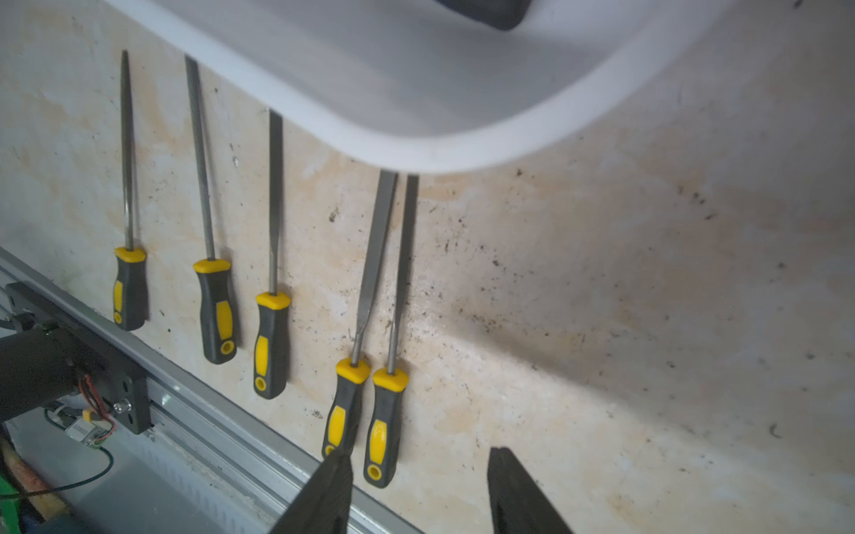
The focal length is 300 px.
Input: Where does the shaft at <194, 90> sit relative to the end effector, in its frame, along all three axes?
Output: Left 11.7 centimeters, up 9.9 centimeters, forward 11.1 centimeters
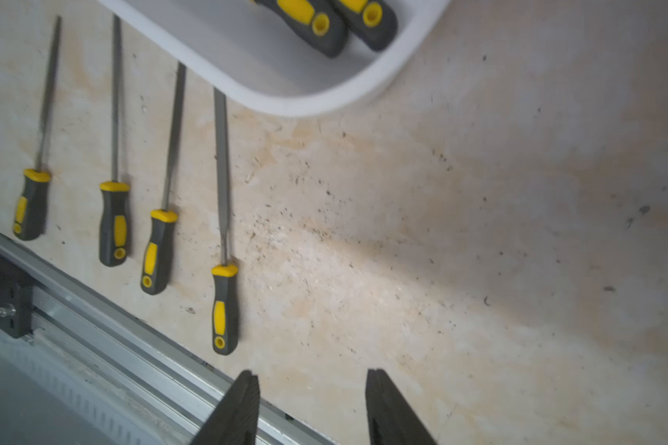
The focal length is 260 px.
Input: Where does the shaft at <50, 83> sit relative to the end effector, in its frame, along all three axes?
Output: Left 21.0 centimeters, up 8.6 centimeters, forward 16.5 centimeters
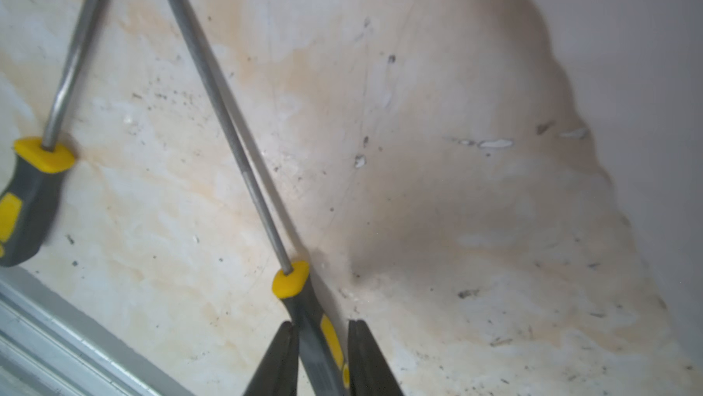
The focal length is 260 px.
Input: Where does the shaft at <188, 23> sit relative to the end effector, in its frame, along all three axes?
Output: Left 4.4 centimeters, up 9.0 centimeters, forward 3.1 centimeters
